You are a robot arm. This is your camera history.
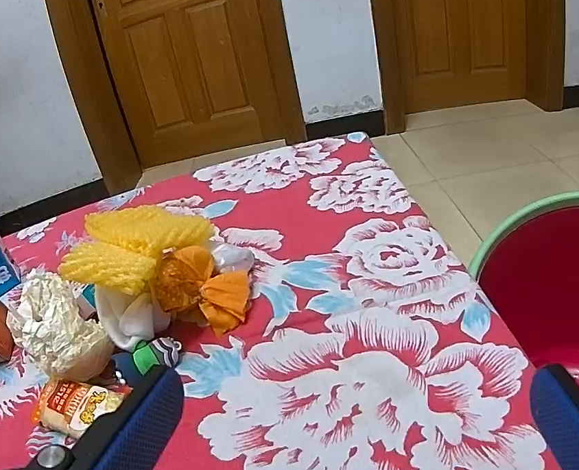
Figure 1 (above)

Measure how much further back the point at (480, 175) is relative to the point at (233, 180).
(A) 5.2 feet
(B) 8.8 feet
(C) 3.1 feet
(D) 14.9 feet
C
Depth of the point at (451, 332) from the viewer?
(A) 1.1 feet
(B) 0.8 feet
B
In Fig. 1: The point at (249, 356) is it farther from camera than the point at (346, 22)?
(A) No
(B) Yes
A
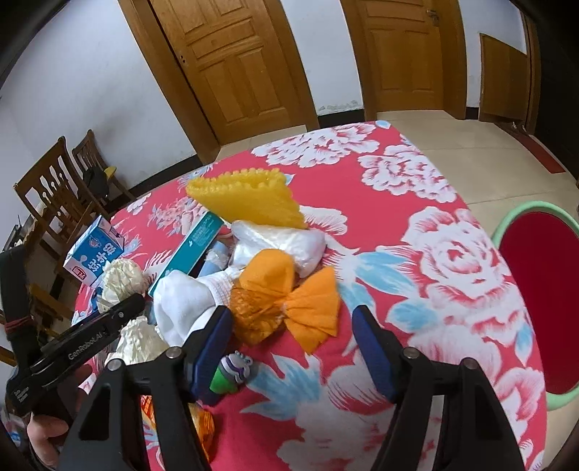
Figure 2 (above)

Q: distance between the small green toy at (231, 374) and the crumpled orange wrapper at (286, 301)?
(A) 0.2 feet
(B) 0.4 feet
A
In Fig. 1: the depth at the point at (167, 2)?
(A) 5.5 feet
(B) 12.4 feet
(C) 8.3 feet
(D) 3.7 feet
A
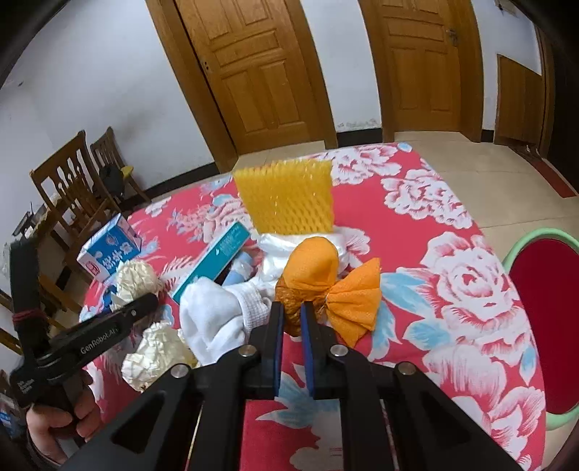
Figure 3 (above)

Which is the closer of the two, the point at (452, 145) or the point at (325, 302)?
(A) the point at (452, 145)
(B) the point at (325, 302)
B
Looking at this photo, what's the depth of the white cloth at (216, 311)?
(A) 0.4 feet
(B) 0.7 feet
A
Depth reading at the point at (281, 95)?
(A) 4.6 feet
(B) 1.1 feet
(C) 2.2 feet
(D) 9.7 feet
A
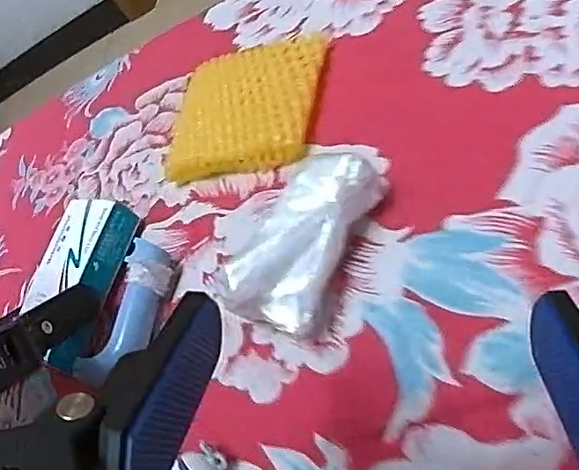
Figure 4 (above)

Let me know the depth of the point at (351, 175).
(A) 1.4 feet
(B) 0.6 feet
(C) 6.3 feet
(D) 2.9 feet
B
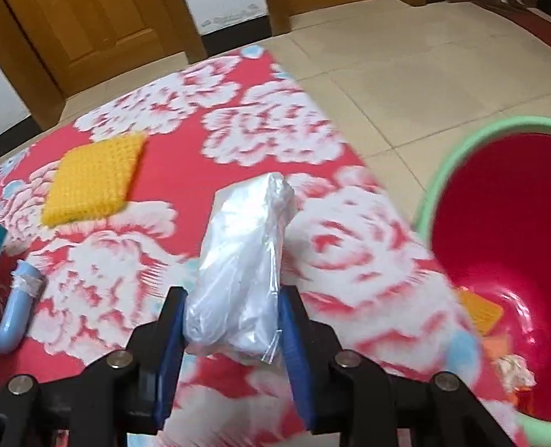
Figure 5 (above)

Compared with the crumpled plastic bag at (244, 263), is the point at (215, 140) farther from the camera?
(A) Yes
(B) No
A
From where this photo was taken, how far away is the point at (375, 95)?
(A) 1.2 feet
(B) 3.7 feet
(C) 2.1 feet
B
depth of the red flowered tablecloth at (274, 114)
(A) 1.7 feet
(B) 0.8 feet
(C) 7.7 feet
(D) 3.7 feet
B
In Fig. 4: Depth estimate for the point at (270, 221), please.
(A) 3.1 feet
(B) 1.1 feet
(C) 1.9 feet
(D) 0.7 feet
D
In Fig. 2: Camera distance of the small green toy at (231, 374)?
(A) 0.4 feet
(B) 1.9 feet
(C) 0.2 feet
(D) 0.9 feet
A
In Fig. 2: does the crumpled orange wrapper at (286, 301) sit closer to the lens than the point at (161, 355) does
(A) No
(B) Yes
A
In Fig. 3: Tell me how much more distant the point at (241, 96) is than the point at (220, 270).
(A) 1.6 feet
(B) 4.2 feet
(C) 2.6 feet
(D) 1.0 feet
B
